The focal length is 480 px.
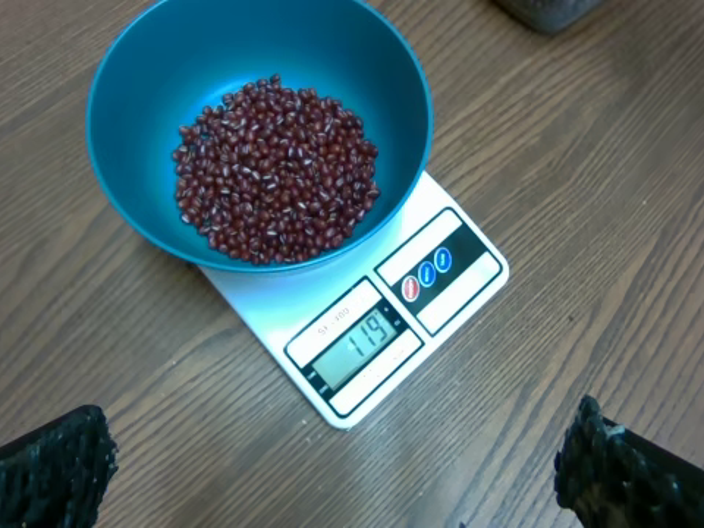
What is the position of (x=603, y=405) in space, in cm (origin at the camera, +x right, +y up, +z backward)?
(16.0, -9.0, -30.3)

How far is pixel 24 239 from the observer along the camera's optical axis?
1.005 ft

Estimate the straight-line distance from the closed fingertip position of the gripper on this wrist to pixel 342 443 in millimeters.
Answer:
203

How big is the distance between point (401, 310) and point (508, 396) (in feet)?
0.288

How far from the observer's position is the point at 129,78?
247 millimetres

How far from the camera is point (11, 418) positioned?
0.274 m

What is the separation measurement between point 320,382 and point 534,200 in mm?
198

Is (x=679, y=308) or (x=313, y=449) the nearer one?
(x=313, y=449)

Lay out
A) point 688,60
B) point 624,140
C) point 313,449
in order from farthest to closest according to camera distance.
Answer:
point 688,60 → point 624,140 → point 313,449

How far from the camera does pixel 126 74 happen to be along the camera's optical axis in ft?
0.804

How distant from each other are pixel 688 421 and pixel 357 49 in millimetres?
311

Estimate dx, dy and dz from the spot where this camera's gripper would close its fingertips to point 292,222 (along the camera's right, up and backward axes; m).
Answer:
(-0.032, 0.058, -0.175)

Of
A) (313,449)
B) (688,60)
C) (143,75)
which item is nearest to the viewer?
(143,75)

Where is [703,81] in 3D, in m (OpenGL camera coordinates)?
(0.284, 0.148, -0.385)

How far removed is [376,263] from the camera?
0.297 meters

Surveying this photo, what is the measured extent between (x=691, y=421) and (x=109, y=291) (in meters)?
0.381

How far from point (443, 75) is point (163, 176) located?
22.3 cm

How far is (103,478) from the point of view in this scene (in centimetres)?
9.4

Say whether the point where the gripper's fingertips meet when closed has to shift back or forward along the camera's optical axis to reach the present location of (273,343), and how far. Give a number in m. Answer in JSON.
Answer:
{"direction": "forward", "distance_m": 0.187}

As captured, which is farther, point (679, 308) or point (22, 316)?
point (679, 308)

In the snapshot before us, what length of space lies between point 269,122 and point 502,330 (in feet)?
0.651

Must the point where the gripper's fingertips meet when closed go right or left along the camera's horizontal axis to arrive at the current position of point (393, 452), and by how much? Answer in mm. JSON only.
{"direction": "right", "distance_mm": 27}

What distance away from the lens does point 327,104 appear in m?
0.301

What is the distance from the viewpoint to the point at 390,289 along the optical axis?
0.966ft

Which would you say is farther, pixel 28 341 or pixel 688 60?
pixel 688 60

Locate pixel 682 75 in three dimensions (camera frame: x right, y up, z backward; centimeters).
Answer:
(26.8, 15.3, -38.5)

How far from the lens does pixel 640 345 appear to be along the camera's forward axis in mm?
316
